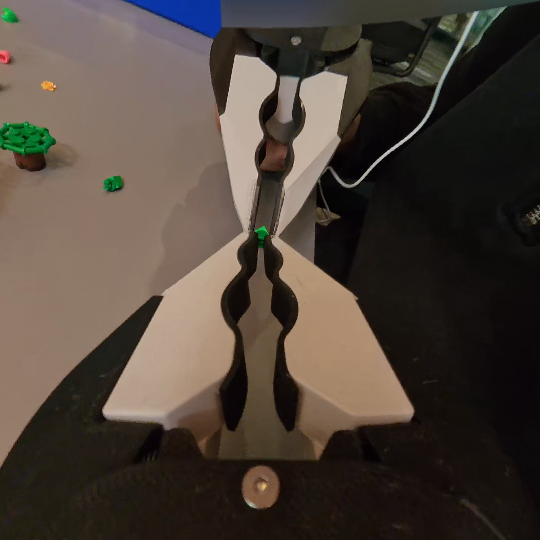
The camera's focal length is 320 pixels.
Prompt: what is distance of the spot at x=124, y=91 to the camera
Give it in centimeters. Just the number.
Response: 28.7

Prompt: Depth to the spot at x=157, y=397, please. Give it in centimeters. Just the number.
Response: 6.7

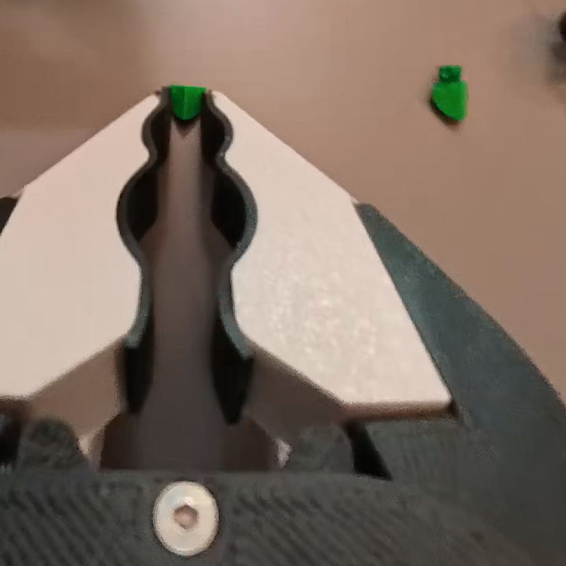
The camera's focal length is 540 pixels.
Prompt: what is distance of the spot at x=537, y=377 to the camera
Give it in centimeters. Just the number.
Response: 7.8

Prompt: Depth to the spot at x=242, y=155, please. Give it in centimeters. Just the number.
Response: 10.3

